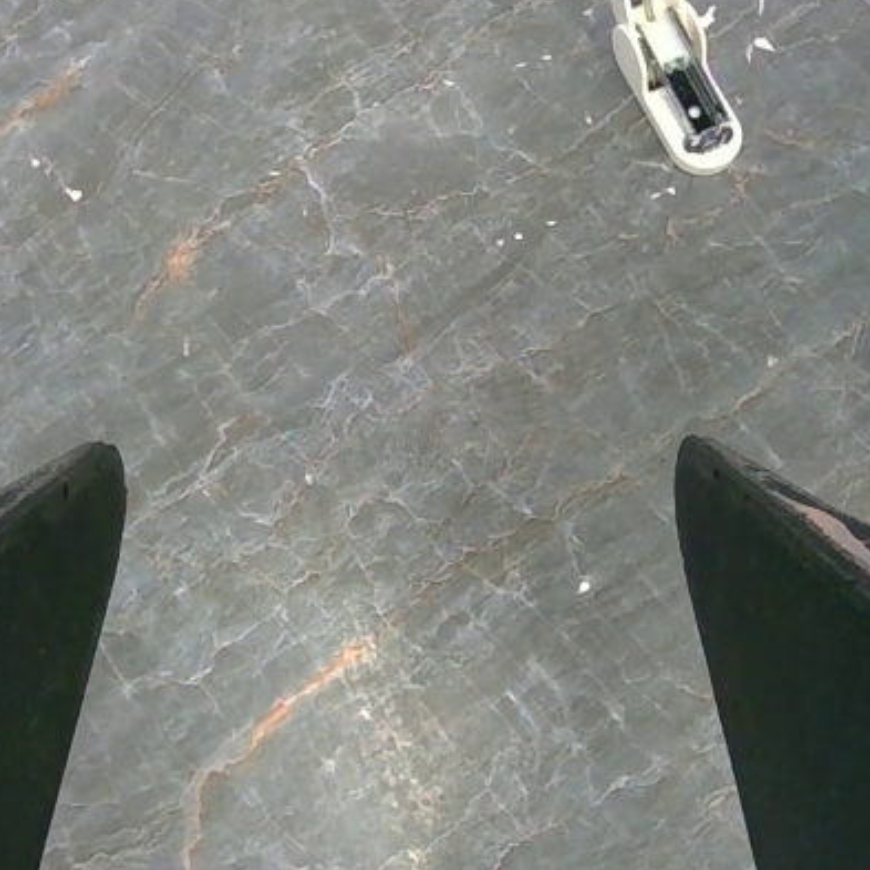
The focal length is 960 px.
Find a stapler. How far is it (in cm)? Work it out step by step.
Location: (656, 18)
Opposite edges: (613, 34), (693, 10)
Size in pixels = √((693 − 613)² + (34 − 10)²) = 84 px
Actual size ≈ 3.2 cm
Depth = focal length × actual size ÷ size in pixels = 960 × 3.2 ÷ 84 = 36.6 cm
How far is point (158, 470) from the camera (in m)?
0.364
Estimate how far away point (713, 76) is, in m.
0.375
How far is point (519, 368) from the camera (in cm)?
35.7
